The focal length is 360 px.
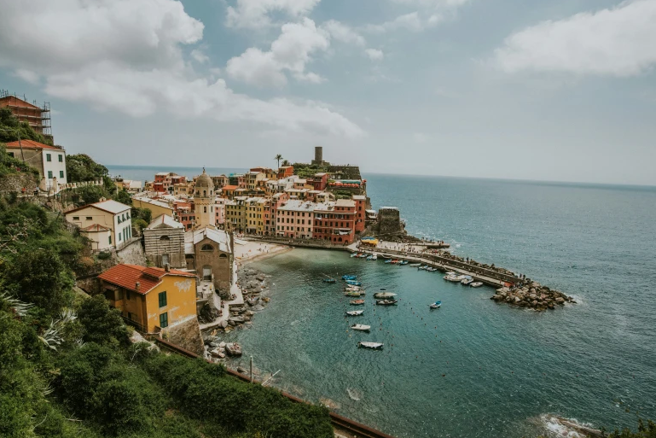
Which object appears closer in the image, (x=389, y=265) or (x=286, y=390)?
(x=286, y=390)

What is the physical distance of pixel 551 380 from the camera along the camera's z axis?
112ft

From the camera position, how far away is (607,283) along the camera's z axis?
65.0 metres

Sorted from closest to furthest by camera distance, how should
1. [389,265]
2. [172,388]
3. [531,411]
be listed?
[172,388] → [531,411] → [389,265]

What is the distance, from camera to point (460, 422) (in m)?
28.2

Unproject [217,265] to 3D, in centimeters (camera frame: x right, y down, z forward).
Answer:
(-1471, 625, 4737)

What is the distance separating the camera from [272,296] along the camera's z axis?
52.2 metres

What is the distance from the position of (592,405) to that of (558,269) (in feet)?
165

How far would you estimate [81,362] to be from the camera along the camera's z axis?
17816 mm

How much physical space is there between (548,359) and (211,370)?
34.9 m

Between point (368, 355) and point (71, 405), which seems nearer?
point (71, 405)

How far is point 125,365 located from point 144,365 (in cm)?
179

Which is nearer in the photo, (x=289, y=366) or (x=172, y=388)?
(x=172, y=388)

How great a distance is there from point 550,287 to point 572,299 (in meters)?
5.68

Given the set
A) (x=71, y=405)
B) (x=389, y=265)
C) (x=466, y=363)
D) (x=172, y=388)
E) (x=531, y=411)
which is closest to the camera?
(x=71, y=405)

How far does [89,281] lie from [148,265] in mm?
11235

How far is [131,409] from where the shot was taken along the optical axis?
650 inches

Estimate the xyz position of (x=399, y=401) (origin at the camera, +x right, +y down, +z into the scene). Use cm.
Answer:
(606, 1546, 3019)

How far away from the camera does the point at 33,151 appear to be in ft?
132

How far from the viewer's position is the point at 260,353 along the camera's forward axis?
36.7 m

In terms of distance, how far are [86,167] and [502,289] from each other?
239 ft

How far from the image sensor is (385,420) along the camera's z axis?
2783 centimetres

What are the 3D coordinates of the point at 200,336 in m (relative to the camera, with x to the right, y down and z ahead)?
(-11.94, 11.08, 33.55)
